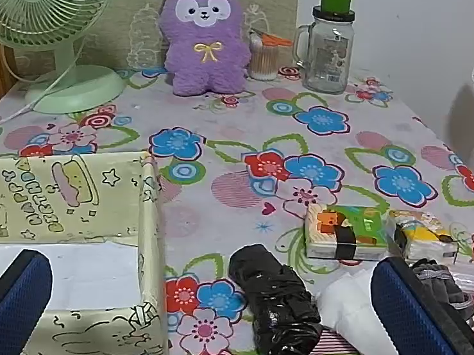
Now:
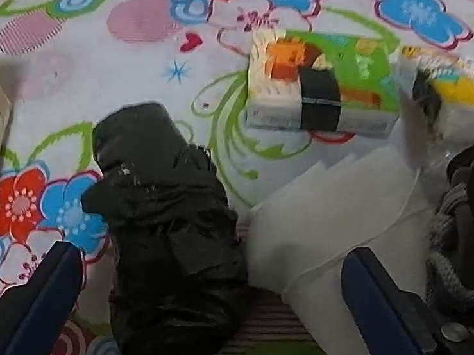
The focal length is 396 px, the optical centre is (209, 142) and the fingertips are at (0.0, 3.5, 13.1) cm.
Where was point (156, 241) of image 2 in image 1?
[282, 304]
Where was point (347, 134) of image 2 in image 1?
[359, 260]
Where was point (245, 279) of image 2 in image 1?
[319, 320]
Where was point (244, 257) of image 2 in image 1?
[318, 312]
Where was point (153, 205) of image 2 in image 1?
[277, 289]
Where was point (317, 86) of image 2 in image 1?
[344, 235]
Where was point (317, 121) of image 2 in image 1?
[343, 254]
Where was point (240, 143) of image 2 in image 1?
[303, 266]
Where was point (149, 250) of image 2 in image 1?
[279, 308]
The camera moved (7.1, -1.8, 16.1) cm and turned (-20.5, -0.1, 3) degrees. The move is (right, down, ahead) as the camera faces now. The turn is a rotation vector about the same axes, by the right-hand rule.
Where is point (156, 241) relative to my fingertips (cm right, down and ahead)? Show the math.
Same point in image 1: (282, 304)
Lens distortion: too large to triangulate
Depth ≈ 12.1 cm
Right of the camera = (x − centre x) × depth / focal length = (156 − 209) × 12.1 / 396 = -1.6 cm
Down from the camera = (y − centre y) × depth / focal length = (241 − 142) × 12.1 / 396 = 3.0 cm
From the fingertips = (right, down, depth) − fingertips = (-1.6, 3.0, 12.1) − (0.0, 3.5, 13.1) = (-1.6, -0.5, -1.0) cm
Is that point where the fingertips would close? yes
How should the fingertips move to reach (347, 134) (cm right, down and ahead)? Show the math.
Same point in image 1: (359, 260)
Lens distortion: too large to triangulate
Depth ≈ 18.6 cm
Right of the camera ≈ 6.8 cm
Down from the camera ≈ -0.4 cm
From the fingertips = (right, down, depth) − fingertips = (6.8, -0.4, 18.6) − (0.0, 3.5, 13.1) = (6.8, -3.9, 5.5) cm
Is that point where the fingertips would close? no
